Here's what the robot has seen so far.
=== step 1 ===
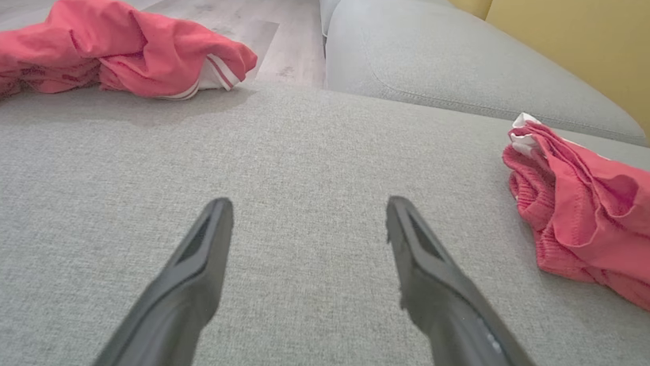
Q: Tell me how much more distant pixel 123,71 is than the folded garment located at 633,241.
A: 86 millimeters.
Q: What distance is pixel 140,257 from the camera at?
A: 205 millimeters.
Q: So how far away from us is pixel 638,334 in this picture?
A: 228 millimeters.
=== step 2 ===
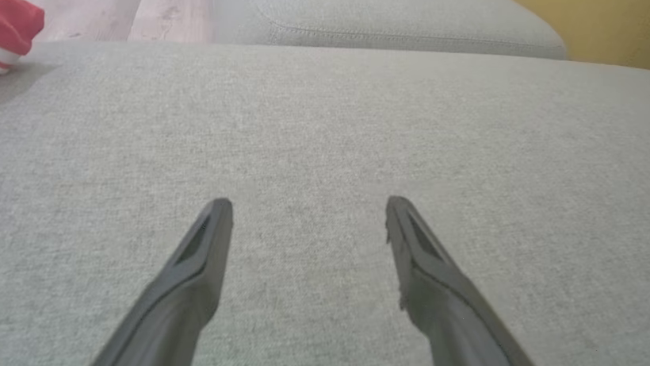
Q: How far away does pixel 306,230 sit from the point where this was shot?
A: 174 millimeters.
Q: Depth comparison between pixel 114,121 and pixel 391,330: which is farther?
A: Pixel 114,121.
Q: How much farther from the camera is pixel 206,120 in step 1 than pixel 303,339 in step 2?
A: 197 millimeters.
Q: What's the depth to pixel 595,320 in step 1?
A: 229 millimeters.
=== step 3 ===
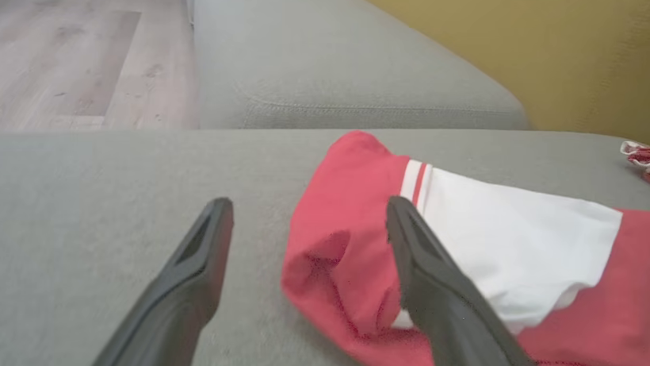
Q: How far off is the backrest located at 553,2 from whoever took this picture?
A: 715 millimeters.
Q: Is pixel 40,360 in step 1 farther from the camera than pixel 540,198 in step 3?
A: No.
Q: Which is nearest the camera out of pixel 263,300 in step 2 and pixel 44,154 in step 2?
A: Pixel 263,300 in step 2.
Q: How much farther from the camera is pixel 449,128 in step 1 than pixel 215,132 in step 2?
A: 200 millimeters.
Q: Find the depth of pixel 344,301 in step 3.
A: 187 millimeters.
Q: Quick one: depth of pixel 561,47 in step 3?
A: 702 millimeters.
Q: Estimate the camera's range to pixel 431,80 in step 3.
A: 673 millimeters.
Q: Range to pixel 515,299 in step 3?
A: 172 millimeters.
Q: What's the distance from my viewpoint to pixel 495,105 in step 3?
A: 684 millimeters.
